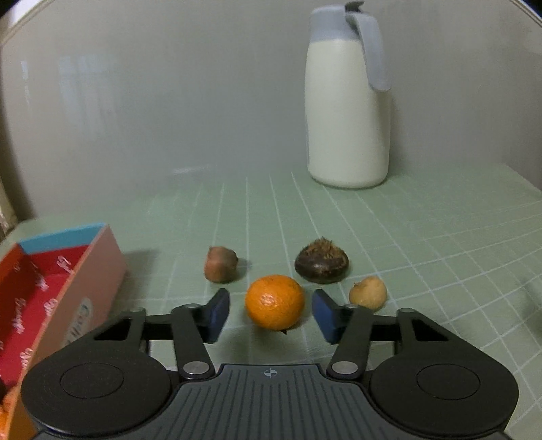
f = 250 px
[INFO] the table at pixel [423, 244] z-depth: 22.6 cm
[INFO] object width the brown fruit at pixel [220, 268]: 2.6 cm
[INFO] depth reading for the red box at pixel [98, 270]: 17.8 cm
[INFO] estimated width of the dark chestnut-like fruit at pixel [321, 264]: 4.1 cm
[INFO] camera proximity the brown fruit at pixel [220, 268] vs the white jug at pixel [345, 112]: the brown fruit
